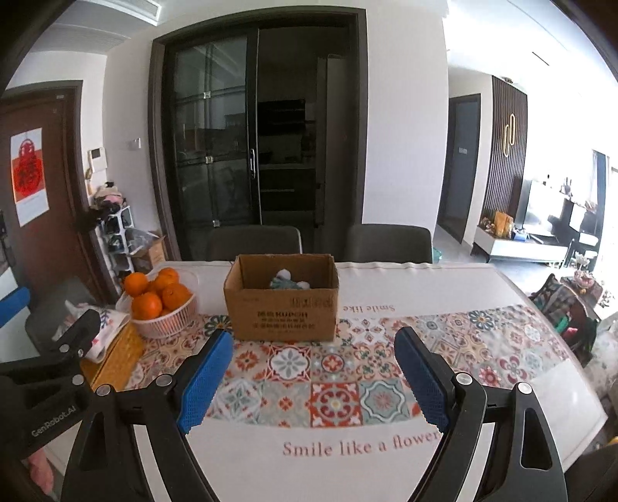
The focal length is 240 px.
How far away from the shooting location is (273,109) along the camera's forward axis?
1554 millimetres

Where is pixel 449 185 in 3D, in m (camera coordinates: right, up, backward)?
(2.255, 1.330, -3.313)

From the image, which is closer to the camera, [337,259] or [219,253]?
[219,253]

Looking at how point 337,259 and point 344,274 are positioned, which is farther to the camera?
point 337,259

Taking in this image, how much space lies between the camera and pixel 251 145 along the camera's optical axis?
1454mm

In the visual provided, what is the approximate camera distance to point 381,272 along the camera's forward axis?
80.0 cm

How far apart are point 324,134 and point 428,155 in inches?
30.08

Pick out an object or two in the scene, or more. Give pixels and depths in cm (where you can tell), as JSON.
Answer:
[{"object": "patterned white cloth", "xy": [102, 332]}, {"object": "small grey-and-white soft toy", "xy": [288, 282], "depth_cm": 56.5}, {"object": "open cardboard box", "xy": [282, 305], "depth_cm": 46.9}, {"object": "woven yellow basket box", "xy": [116, 363]}]

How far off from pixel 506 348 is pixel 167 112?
2276mm

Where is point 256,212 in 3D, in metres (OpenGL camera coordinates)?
(-0.417, 0.398, -1.713)

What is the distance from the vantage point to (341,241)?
6.456ft

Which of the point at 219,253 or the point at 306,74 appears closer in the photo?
the point at 219,253

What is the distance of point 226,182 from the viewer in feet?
5.244

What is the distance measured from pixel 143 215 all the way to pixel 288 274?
1.728 m

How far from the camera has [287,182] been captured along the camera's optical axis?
201.3 cm

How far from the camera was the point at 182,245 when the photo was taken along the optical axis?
1.833 m

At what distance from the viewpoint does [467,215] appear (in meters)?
2.679

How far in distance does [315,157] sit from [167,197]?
1.244 meters
